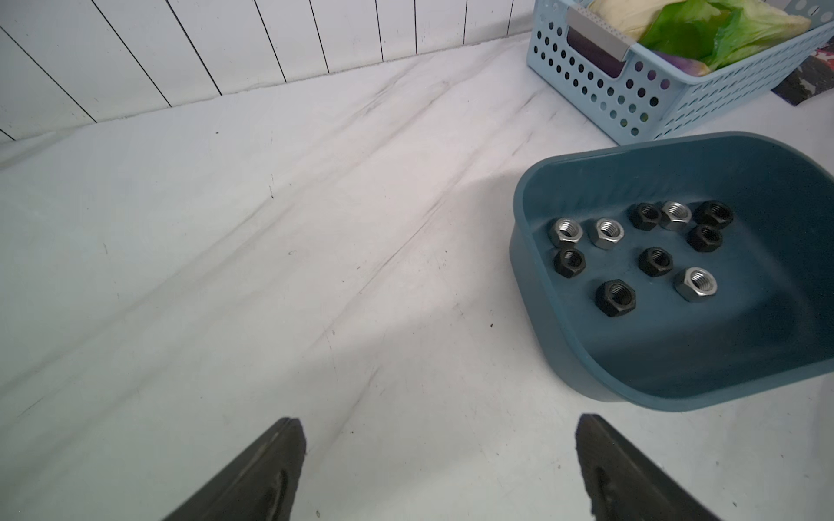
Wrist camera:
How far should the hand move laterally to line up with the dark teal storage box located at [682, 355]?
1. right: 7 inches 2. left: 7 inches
1.
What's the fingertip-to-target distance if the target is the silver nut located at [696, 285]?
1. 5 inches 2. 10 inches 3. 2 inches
2.
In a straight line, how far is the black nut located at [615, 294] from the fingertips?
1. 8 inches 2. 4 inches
1.
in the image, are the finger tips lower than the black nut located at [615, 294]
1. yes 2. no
1.
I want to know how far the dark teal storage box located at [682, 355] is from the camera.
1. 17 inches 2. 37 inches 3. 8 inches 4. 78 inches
3.
